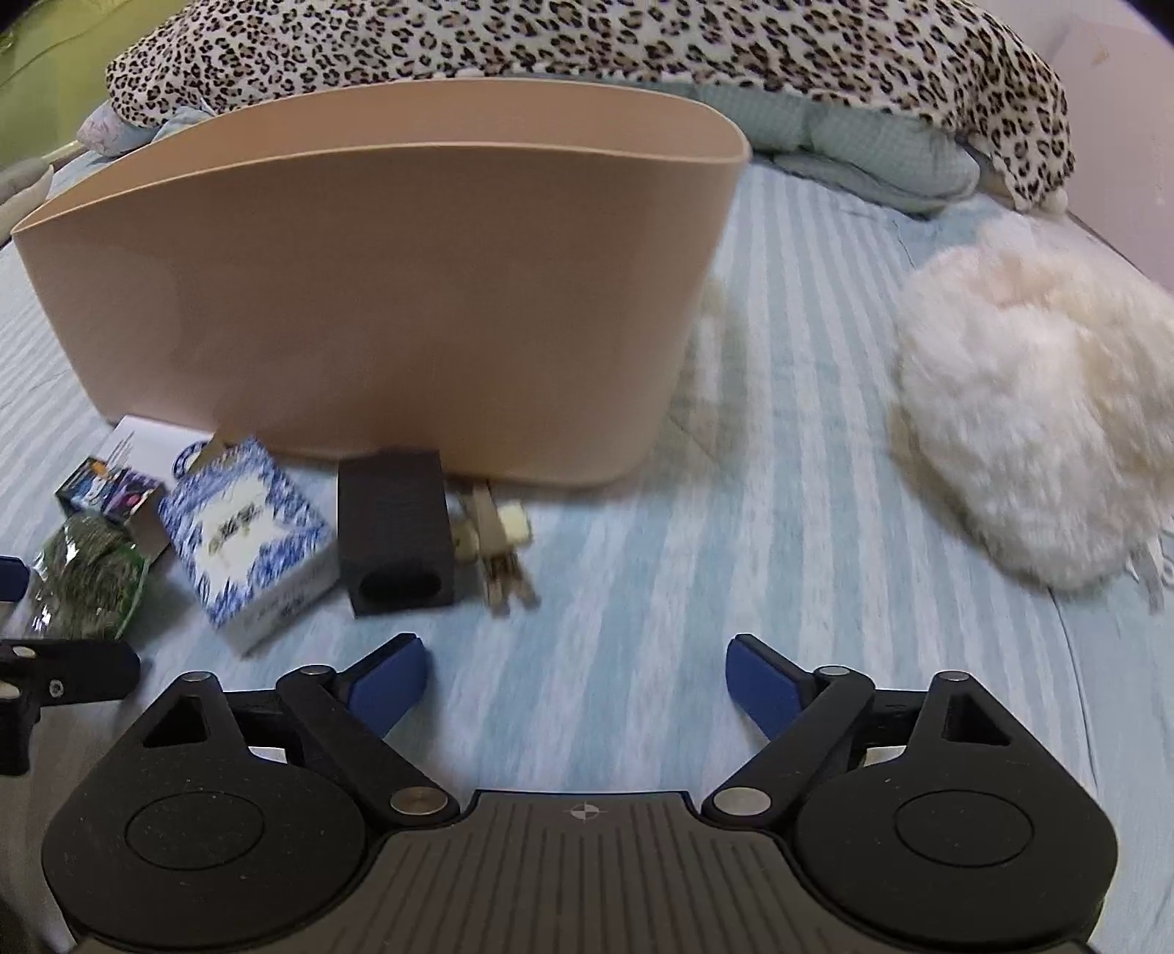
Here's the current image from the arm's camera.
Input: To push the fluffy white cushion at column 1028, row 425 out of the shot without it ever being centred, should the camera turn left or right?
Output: Left
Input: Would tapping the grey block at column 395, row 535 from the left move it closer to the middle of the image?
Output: Yes
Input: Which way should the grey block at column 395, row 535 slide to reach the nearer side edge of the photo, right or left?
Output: Left
